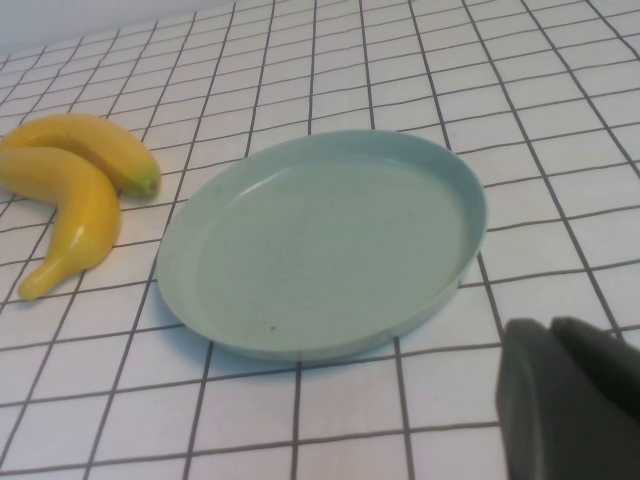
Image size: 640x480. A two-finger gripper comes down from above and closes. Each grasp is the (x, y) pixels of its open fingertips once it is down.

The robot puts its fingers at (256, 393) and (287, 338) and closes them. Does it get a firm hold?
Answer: Yes

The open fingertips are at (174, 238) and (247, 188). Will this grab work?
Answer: No

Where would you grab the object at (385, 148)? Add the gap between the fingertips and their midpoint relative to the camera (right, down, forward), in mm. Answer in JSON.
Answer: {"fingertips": [[178, 204], [249, 220]], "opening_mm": 60, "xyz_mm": [-64, -22, 385]}

